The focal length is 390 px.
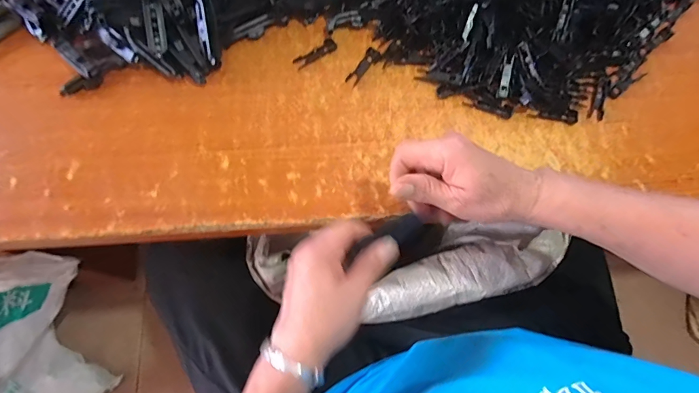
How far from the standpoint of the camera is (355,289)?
315 mm

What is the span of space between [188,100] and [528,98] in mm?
378

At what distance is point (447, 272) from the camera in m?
0.470

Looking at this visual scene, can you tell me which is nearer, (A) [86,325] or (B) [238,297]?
(B) [238,297]

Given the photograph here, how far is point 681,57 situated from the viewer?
476mm

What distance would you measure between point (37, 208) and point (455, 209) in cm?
41.3

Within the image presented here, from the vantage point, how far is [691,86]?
46.7 cm

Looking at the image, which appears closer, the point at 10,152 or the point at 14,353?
the point at 10,152

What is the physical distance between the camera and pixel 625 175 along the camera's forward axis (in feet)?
1.389

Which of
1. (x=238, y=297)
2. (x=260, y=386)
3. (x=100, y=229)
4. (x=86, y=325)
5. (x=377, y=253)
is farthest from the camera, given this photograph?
(x=86, y=325)

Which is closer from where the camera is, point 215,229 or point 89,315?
point 215,229

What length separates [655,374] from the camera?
25.2cm

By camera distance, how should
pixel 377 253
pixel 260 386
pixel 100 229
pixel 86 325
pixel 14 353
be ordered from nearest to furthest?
pixel 260 386 < pixel 377 253 < pixel 100 229 < pixel 14 353 < pixel 86 325

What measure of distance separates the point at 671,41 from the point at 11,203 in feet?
2.519

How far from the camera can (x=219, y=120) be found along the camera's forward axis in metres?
0.436

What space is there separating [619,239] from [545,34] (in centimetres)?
25.3

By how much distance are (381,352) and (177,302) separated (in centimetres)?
25.6

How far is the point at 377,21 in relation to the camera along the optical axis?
0.471m

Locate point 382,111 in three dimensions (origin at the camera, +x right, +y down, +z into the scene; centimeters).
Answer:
(3.7, -9.7, 44.6)

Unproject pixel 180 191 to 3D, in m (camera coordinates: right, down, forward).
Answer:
(-0.176, -0.005, 0.410)

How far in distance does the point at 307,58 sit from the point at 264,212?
7.58 inches

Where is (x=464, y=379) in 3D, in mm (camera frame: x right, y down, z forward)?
(87, 139, 298)

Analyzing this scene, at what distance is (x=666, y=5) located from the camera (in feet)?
1.592
